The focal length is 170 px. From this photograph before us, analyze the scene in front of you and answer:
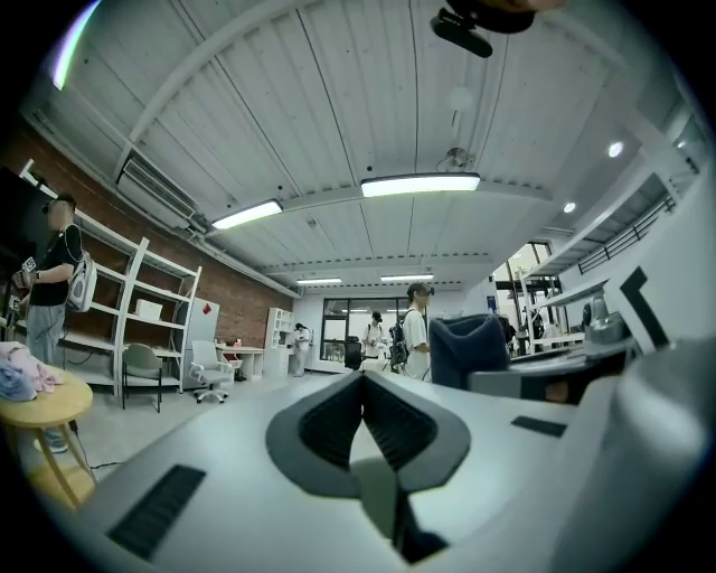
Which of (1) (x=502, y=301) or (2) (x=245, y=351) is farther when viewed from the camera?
(1) (x=502, y=301)

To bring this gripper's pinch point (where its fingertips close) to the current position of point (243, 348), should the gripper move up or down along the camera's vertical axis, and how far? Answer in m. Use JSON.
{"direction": "down", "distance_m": 1.314}

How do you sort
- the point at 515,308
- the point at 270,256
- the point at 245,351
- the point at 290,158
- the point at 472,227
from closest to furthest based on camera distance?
the point at 290,158 → the point at 472,227 → the point at 245,351 → the point at 270,256 → the point at 515,308

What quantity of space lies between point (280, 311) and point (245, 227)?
2820 mm

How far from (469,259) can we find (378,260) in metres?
2.040

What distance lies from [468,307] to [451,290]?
29.38 inches

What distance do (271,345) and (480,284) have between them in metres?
6.679

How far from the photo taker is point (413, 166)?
5.176 feet

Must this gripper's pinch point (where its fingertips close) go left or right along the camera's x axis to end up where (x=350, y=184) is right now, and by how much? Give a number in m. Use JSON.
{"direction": "left", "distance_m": 0.101}

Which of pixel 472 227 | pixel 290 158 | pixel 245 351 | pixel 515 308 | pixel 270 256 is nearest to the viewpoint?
pixel 290 158

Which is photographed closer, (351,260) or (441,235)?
(441,235)

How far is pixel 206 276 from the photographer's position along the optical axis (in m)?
2.744

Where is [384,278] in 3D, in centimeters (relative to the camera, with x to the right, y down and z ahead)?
(60.0, -22.5, 385.5)

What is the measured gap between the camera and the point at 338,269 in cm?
386.0

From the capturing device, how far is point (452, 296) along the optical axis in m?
4.891

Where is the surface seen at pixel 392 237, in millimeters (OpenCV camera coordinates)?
(610, -905, 2942)

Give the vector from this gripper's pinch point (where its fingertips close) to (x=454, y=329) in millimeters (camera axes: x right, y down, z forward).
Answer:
(84, -14, 35)

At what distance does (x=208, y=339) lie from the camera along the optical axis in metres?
2.235

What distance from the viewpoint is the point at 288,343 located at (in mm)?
4939

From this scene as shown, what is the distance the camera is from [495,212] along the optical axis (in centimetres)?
201.0

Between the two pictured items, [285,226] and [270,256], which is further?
[270,256]

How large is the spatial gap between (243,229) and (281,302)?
303.1cm

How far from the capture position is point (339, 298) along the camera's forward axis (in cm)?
556.0

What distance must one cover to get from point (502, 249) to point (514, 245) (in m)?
0.294

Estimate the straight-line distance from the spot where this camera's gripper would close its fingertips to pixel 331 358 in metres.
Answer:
5.532

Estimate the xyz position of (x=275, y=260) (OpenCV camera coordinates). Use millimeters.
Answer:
(-2034, -683, 3889)

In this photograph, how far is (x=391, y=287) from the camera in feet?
17.830
